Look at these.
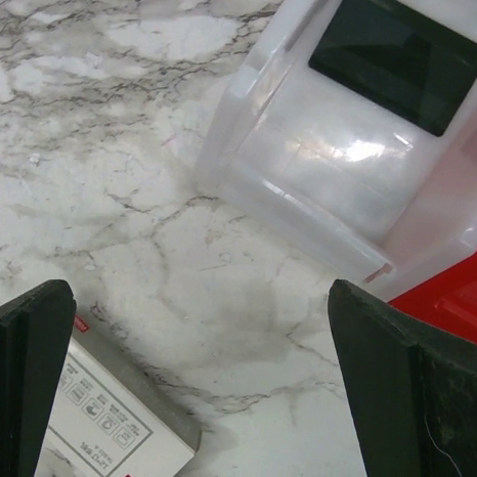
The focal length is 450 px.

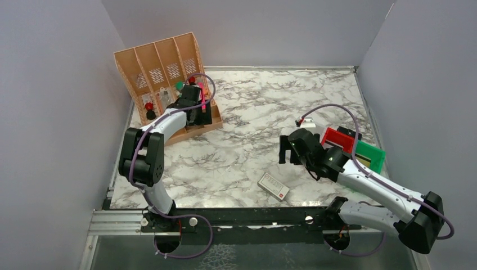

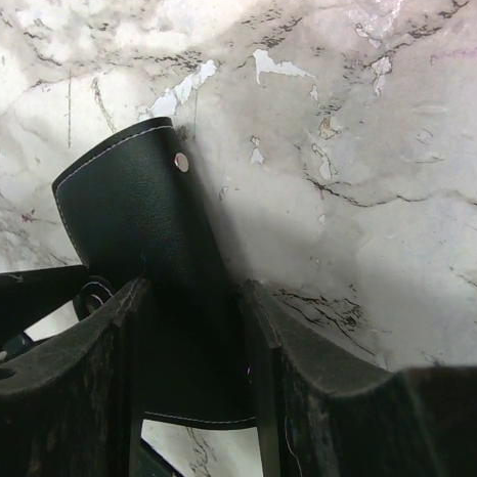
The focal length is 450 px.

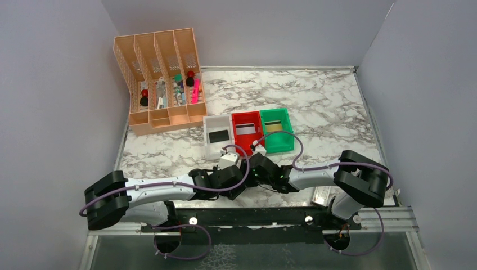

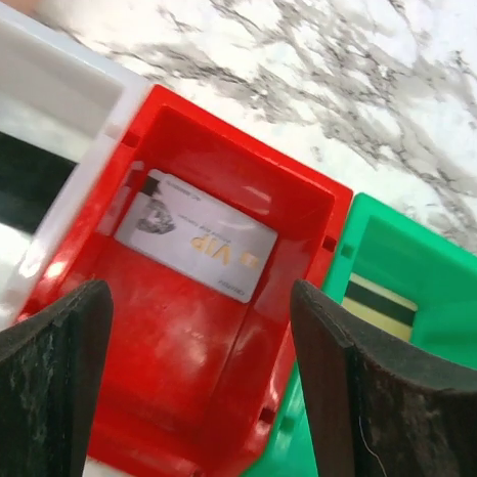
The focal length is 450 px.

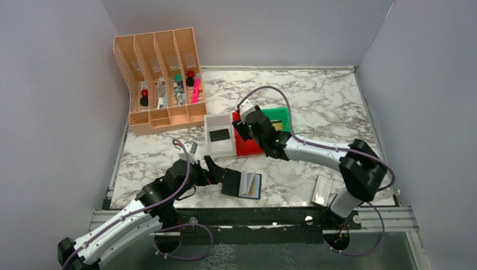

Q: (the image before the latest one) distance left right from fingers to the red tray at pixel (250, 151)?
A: right: 24 mm
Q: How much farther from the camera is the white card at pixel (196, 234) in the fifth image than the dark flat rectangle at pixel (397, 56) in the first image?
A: 41 mm
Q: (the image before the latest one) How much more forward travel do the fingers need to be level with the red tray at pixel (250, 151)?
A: approximately 95 mm
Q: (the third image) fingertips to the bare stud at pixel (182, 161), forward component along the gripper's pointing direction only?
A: approximately 31 mm
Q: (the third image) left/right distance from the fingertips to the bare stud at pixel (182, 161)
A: left: 5 mm
